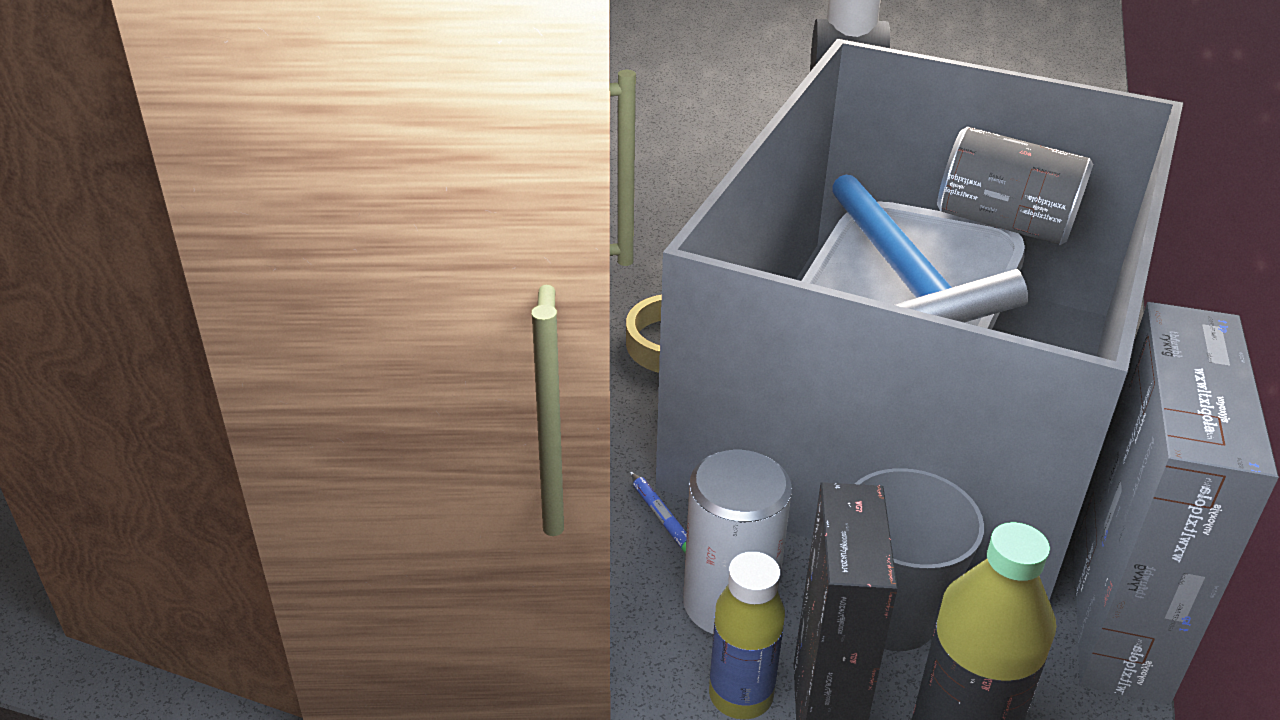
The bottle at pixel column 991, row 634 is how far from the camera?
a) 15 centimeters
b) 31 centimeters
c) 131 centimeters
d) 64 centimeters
d
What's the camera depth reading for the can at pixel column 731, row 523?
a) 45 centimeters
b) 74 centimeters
b
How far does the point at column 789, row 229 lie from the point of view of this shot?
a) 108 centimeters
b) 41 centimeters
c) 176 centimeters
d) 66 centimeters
a
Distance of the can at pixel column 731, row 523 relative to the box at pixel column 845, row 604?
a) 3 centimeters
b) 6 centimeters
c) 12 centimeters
c
